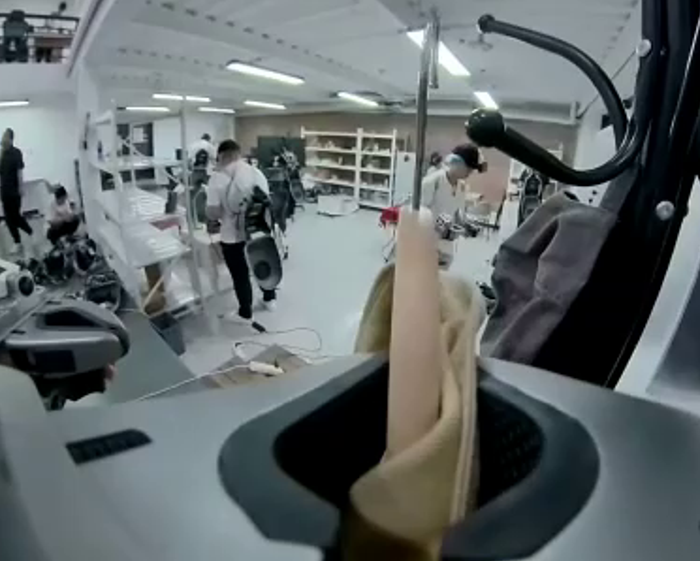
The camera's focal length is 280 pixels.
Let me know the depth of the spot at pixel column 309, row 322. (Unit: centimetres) 282.2
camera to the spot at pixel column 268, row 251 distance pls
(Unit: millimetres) 2413
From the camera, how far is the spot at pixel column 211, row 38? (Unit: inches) 90.4
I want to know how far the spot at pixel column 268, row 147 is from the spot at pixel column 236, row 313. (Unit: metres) 3.917
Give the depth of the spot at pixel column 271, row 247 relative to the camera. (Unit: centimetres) 241.1
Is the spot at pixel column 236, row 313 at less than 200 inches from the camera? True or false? true
